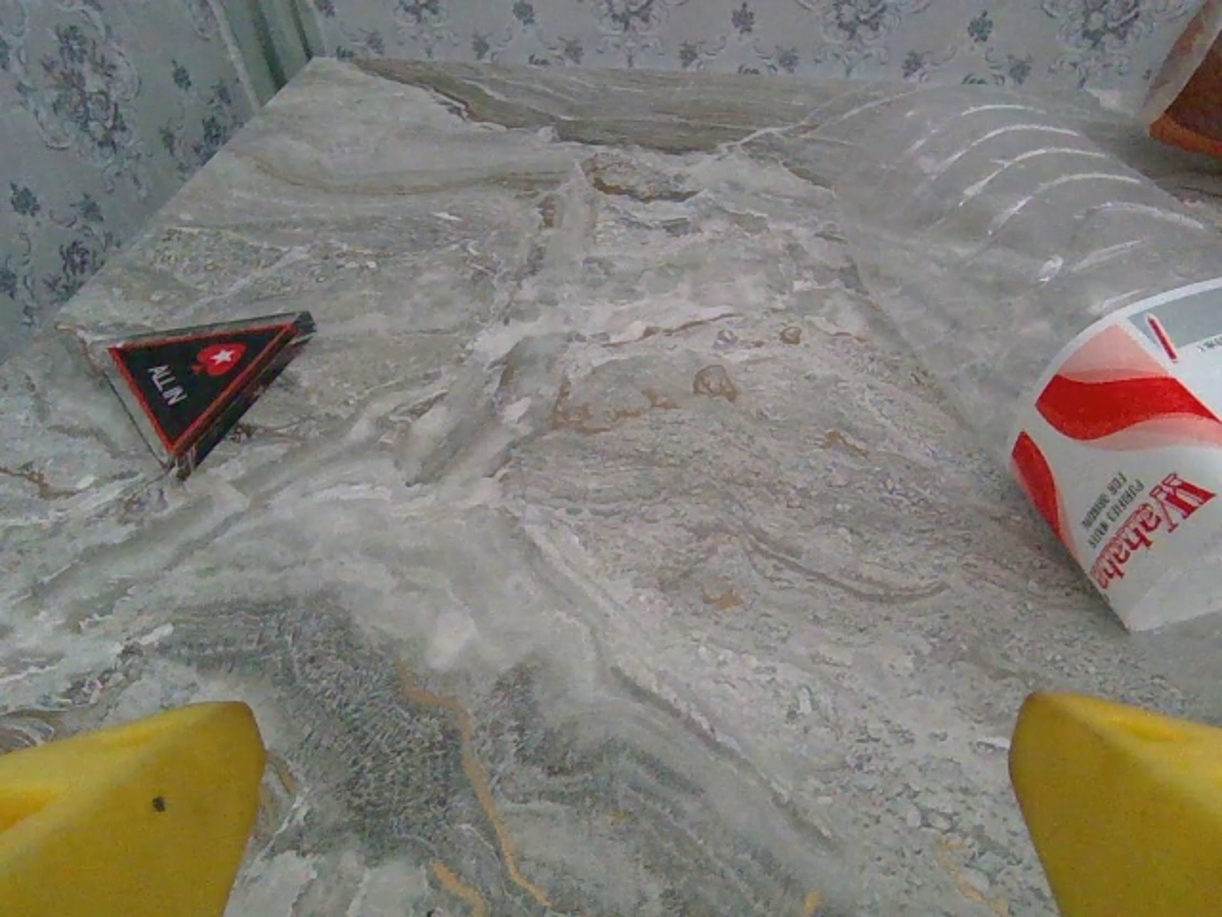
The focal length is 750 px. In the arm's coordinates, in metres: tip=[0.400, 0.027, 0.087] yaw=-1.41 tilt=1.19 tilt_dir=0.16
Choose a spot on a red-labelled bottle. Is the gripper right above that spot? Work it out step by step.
Red-labelled bottle: pixel (1098, 411)
Where the gripper would land: (635, 883)
Gap right in the image ≈ 0.101 m
Gap up in the image ≈ 0.080 m
Image right, in the arm's axes = (cos(yaw), sin(yaw)) = (cos(-1.41), sin(-1.41)) = (0.160, -0.987)
Image up, in the arm's axes = (-sin(yaw), cos(yaw)) = (0.987, 0.160)
Move = gap right × image right + gap up × image up = 0.101 × (0.160, -0.987) + 0.080 × (0.987, 0.160) = (0.095, -0.087) m
Target = tip + move = (0.400, 0.027) + (0.095, -0.087) = (0.495, -0.060) m
Length of the move = √(0.095² + (-0.087)²) = 0.129 m
Lined up (within 0.02 m)? 0.129 ≥ 0.02, so no
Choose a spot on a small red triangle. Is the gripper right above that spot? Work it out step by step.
Small red triangle: pixel (207, 377)
Where the gripper would land: (635, 883)
Gap right in the image ≈ -0.132 m
Gap up in the image ≈ 0.137 m
Image right, in the arm's axes = (cos(yaw), sin(yaw)) = (cos(-1.41), sin(-1.41)) = (0.160, -0.987)
Image up, in the arm's axes = (-sin(yaw), cos(yaw)) = (0.987, 0.160)
Move = gap right × image right + gap up × image up = -0.132 × (0.160, -0.987) + 0.137 × (0.987, 0.160) = (0.114, 0.152) m
Target = tip + move = (0.400, 0.027) + (0.114, 0.152) = (0.514, 0.179) m
Length of the move = √(0.114² + 0.152²) = 0.190 m
Lined up (within 0.02 m)? 0.190 ≥ 0.02, so no
